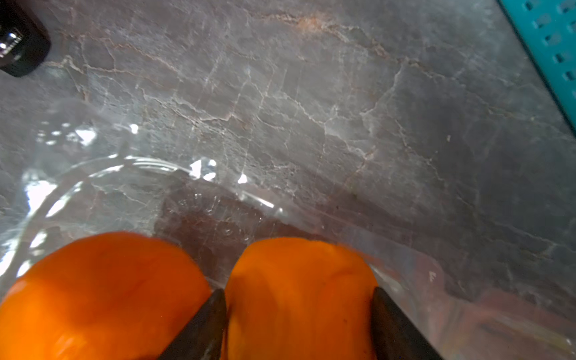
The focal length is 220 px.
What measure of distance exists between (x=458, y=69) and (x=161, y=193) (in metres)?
0.20

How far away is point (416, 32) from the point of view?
0.450 ft

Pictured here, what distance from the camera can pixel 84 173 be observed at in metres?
0.15

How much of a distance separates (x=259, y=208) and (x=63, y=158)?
0.13m

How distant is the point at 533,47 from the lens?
126mm

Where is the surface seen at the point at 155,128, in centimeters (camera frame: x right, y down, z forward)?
(-8.3, -3.0, 14.4)

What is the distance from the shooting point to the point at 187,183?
0.468ft

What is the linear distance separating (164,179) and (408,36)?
6.85 inches

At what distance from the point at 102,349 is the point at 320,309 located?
6.8cm

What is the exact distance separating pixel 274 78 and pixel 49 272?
0.432 ft

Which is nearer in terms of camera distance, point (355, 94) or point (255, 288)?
point (255, 288)

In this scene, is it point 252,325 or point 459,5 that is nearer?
point 252,325

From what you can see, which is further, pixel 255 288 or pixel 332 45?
pixel 332 45

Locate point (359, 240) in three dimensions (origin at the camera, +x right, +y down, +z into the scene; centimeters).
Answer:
(4.4, 3.5, 13.8)

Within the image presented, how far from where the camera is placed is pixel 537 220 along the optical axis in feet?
0.43

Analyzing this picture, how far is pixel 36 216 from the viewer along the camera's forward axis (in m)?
0.15

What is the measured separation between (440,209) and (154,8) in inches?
8.49

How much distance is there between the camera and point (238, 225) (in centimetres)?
14.1

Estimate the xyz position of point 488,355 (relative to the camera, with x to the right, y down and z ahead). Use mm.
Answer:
(122, 100, 133)

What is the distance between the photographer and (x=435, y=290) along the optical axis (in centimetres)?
13.5

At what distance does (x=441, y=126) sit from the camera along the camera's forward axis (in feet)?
0.45
